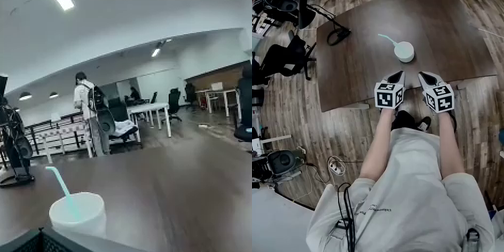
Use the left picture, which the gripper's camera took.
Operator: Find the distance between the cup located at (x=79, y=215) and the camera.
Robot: 23 cm
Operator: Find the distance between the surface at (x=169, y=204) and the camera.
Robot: 38 cm
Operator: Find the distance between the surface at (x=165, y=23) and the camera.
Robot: 371 cm
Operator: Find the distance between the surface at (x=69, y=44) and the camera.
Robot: 363 cm
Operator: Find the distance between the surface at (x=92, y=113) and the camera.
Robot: 277 cm
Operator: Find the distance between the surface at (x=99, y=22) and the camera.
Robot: 361 cm
